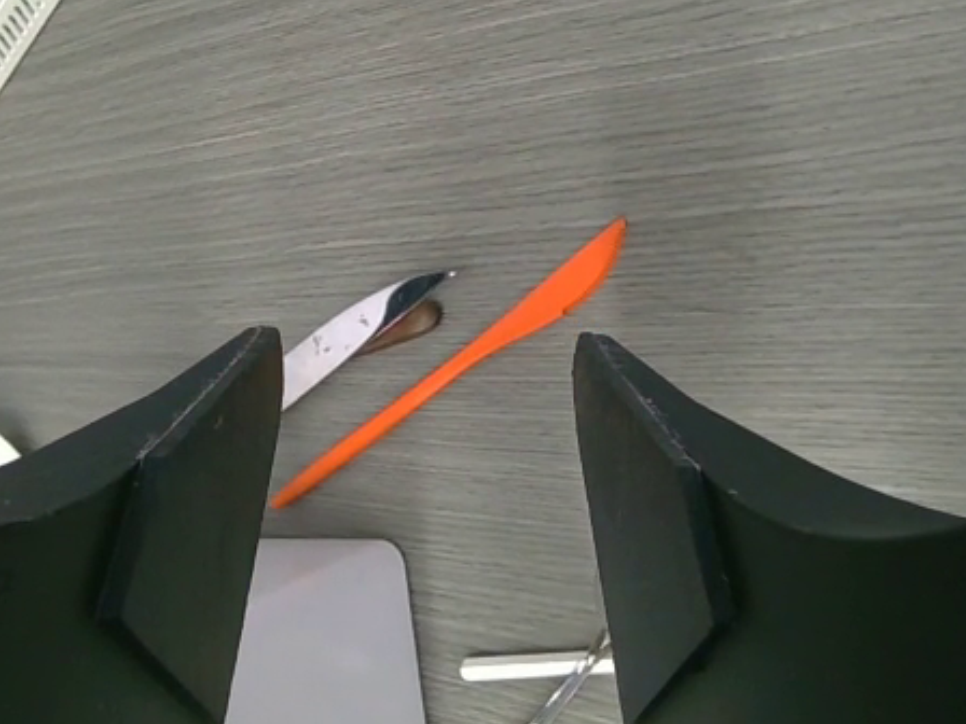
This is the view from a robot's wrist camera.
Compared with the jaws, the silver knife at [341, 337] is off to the left.
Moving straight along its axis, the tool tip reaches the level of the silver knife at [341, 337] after 10 centimetres.
